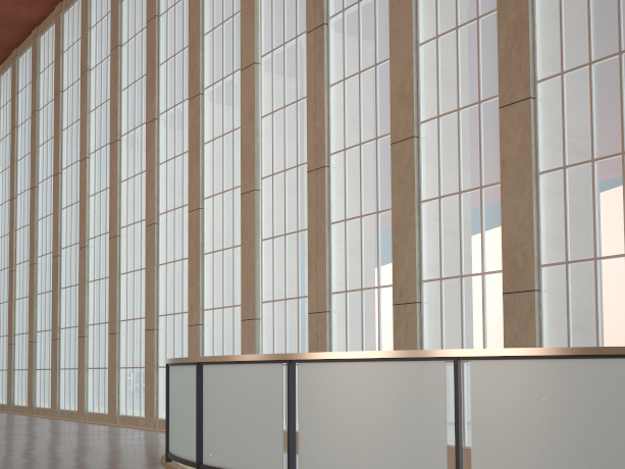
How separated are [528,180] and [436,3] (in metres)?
4.88

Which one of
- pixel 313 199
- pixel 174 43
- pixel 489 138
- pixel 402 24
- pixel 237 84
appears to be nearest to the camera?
pixel 489 138

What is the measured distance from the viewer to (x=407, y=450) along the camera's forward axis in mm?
9982

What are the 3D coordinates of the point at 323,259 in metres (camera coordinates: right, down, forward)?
(0.27, 0.60, 21.63)

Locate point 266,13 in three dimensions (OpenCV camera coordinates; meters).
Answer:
(-1.23, -5.95, 25.14)

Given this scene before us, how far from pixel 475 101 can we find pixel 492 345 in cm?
480

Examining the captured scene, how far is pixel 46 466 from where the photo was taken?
585 inches

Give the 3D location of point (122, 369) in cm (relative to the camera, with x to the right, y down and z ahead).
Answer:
(-673, 480, 3198)

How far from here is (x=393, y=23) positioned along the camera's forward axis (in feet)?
65.9

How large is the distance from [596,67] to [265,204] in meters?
11.0

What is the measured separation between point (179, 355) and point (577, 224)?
15.9 meters

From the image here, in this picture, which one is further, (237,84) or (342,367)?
(237,84)

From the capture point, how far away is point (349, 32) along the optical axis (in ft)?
71.4

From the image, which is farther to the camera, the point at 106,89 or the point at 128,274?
the point at 106,89

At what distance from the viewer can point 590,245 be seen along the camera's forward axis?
15189mm

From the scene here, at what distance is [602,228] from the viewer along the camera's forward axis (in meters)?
15.0

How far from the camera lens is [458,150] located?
18145mm

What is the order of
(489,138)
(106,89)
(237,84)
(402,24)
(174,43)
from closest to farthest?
1. (489,138)
2. (402,24)
3. (237,84)
4. (174,43)
5. (106,89)

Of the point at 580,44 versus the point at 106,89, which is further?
the point at 106,89

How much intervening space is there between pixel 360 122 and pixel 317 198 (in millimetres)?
2208

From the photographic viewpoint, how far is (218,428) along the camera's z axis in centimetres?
1252

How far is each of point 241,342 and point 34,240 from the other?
19.7m

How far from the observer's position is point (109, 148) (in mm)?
34379
